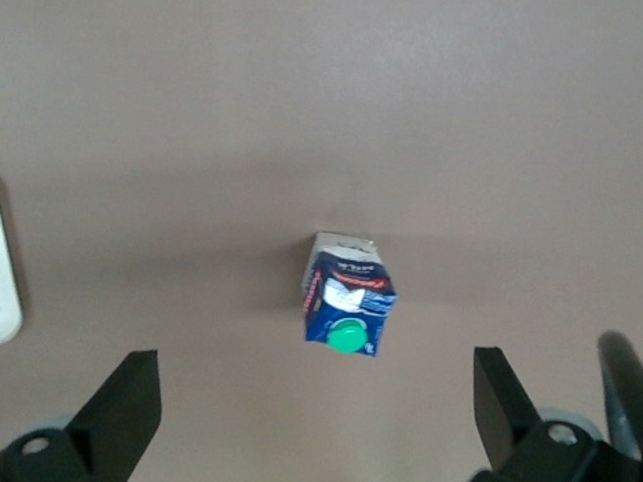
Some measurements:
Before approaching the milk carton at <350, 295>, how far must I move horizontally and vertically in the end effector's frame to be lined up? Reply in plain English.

To center the milk carton at <350, 295> on the tool axis, the gripper moves 0.5in to the right and 3.3in down.

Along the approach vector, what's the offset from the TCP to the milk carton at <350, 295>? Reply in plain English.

In the gripper's forward direction, the gap from the tips to the milk carton at <350, 295> measures 11.0in.

